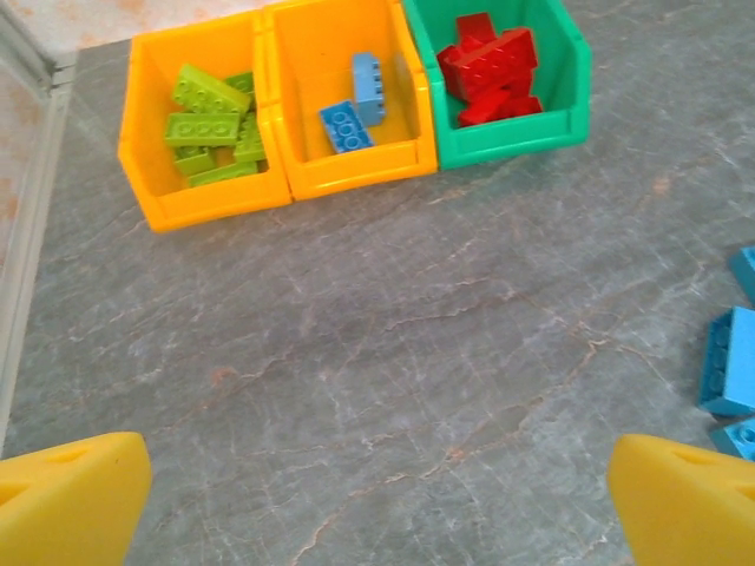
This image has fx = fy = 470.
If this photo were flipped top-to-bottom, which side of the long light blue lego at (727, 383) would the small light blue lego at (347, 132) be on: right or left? left
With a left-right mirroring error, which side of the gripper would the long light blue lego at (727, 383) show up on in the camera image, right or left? left
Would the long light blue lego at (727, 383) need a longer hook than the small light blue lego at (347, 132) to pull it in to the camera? no
